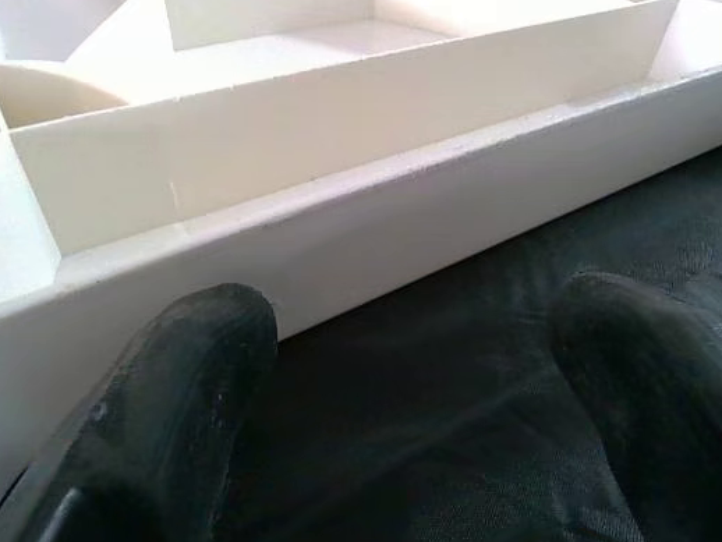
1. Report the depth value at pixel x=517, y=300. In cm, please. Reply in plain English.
In this image, the depth of pixel x=517, y=300 is roughly 14.4 cm.
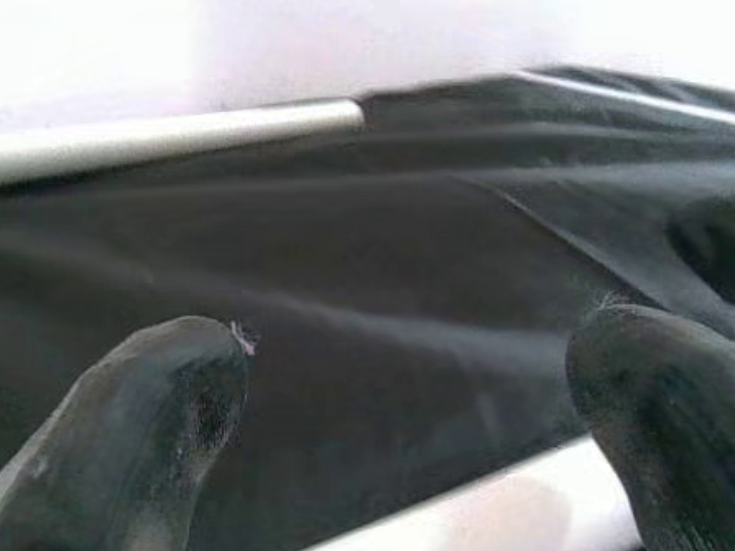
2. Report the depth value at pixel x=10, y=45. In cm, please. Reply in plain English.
In this image, the depth of pixel x=10, y=45 is roughly 58.2 cm.
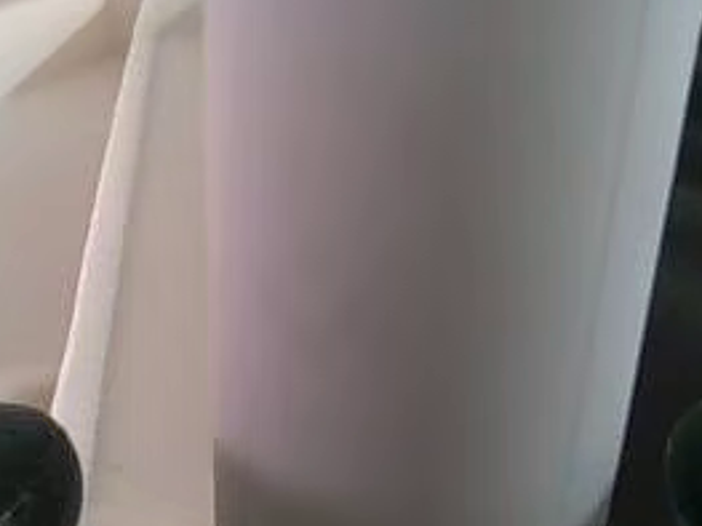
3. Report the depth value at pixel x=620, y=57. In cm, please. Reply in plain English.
In this image, the depth of pixel x=620, y=57 is roughly 7.1 cm.
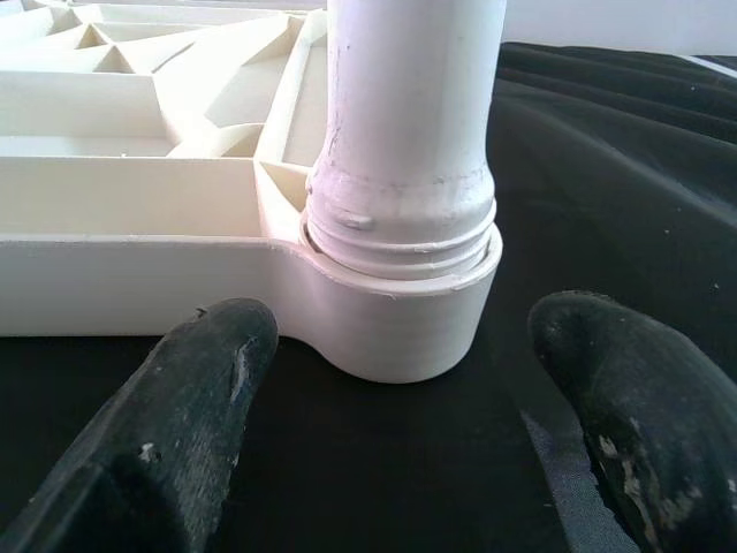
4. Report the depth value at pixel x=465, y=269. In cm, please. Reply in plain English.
In this image, the depth of pixel x=465, y=269 is roughly 11.0 cm.
